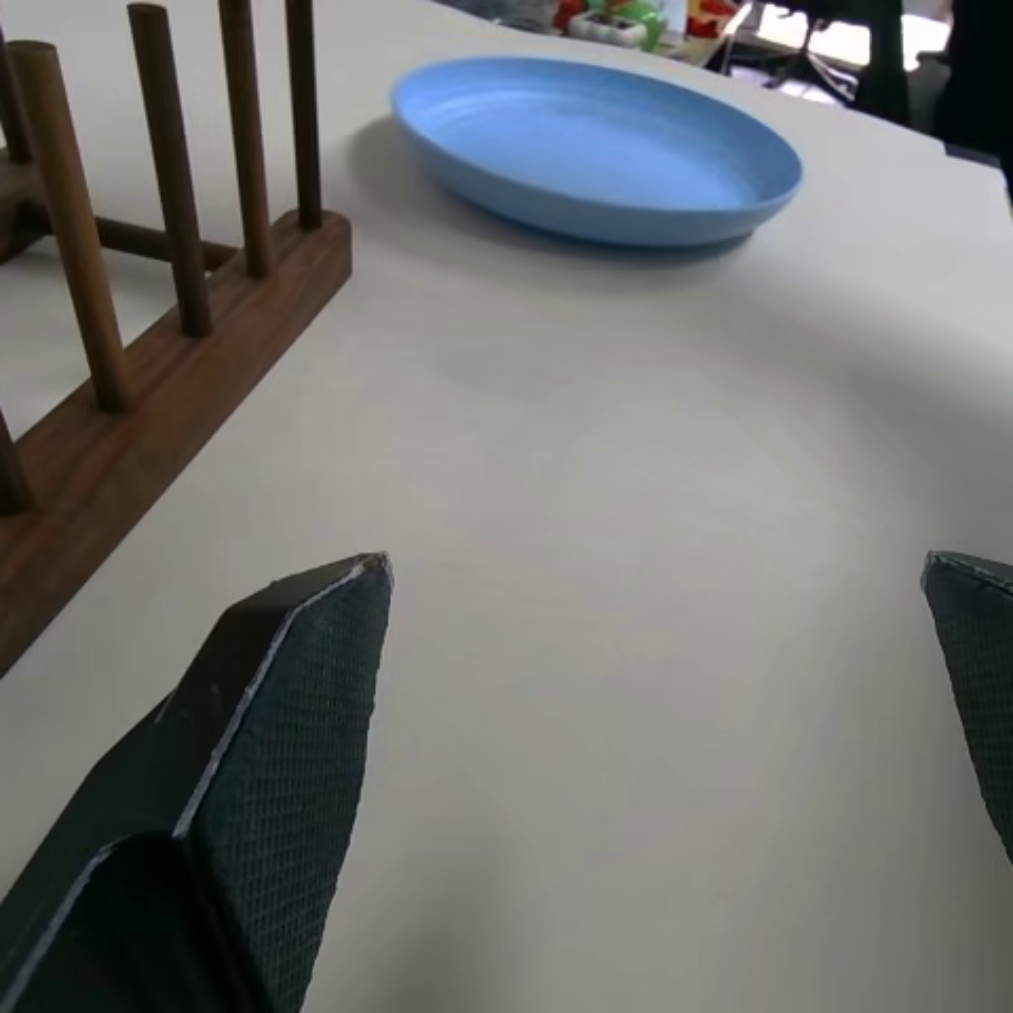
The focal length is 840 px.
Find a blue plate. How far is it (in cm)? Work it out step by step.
Position in the image: (575, 148)
Endpoints: (396, 109), (790, 196)
Span in the image = sqrt((790 - 396)^2 + (196 - 109)^2) = 403 px
Real span ≈ 18.7 cm
Distance = focal length * real span / span in the image = 840 * 18.7 / 403 = 39.0 cm
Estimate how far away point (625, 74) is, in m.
0.460
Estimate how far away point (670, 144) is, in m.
0.453
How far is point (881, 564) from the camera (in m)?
0.229
